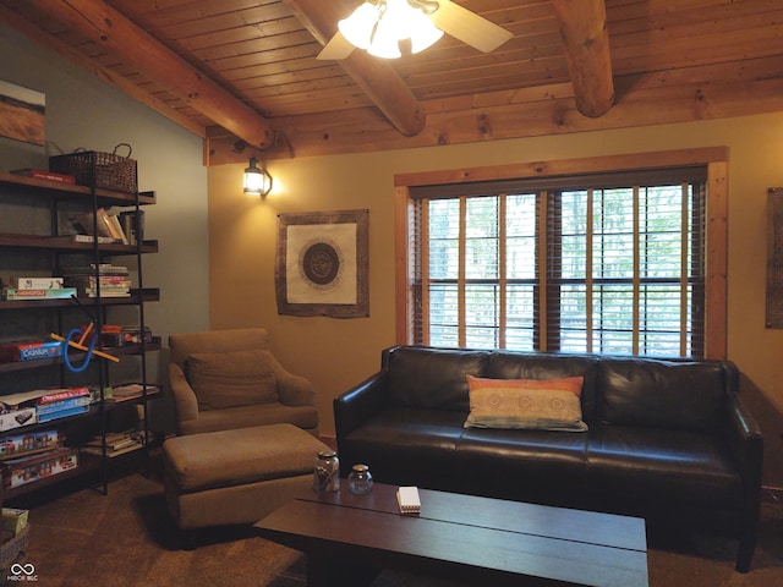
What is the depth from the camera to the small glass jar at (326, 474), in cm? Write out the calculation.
Opposite edges: (326, 450), (326, 493)
True size across the view ≈ 17.6 cm
Size in the image = 493 − 450 = 43 px
Focal length ≈ 540 px
Depth = focal length × true size ÷ size in the image = 540 × 17.6 ÷ 43 = 221.0 cm
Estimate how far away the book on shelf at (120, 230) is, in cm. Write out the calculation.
Opposite edges: (110, 213), (124, 244)
True size across the view ≈ 21.7 cm
Size in the image = √((124 − 110)² + (244 − 213)²) = 34 px
Depth = focal length × true size ÷ size in the image = 540 × 21.7 ÷ 34 = 344.6 cm
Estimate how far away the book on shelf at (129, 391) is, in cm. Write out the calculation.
Opposite edges: (105, 398), (160, 387)
True size across the view ≈ 36.3 cm
Size in the image = √((160 − 105)² + (398 − 387)²) = 56 px
Depth = focal length × true size ÷ size in the image = 540 × 36.3 ÷ 56 = 350.0 cm
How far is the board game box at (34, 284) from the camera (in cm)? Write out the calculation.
Opposite edges: (5, 283), (64, 283)
True size across the view ≈ 31.7 cm
Size in the image = 64 − 5 = 59 px
Depth = focal length × true size ÷ size in the image = 540 × 31.7 ÷ 59 = 290.1 cm
